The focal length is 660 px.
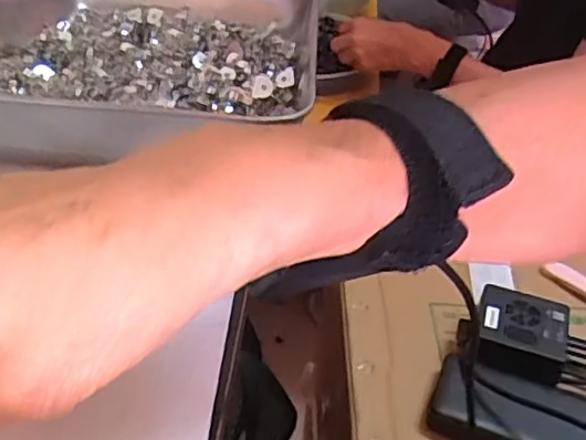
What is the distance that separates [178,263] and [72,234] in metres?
0.028

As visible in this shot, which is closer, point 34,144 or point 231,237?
point 231,237

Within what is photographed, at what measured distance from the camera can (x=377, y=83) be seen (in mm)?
890

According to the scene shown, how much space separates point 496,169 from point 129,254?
0.114 m

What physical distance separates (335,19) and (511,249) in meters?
0.919

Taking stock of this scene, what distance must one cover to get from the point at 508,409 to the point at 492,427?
0.019 meters

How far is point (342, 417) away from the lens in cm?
73.9

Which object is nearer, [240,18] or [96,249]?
[96,249]

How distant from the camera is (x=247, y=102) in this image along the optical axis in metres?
0.366

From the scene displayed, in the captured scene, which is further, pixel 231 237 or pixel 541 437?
pixel 541 437

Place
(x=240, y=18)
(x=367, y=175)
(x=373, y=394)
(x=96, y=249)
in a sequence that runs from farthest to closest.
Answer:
(x=373, y=394), (x=240, y=18), (x=367, y=175), (x=96, y=249)

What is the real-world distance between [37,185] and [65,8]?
13.65 inches

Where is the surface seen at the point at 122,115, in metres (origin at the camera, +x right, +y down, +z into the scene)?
(-0.075, -0.046, 0.288)

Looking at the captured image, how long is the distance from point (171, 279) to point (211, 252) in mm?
13

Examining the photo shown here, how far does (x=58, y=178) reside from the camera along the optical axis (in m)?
0.183

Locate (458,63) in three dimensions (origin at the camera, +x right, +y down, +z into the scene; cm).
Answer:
(21.0, -20.0, 84.2)

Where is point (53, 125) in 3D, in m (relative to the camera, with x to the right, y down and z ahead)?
(-0.109, -0.043, 0.297)

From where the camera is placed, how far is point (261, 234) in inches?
7.11

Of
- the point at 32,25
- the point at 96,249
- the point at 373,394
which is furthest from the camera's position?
the point at 373,394

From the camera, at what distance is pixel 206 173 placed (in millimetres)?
185

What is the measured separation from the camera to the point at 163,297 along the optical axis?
174mm

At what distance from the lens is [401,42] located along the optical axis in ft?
2.798

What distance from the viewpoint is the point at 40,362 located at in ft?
0.545
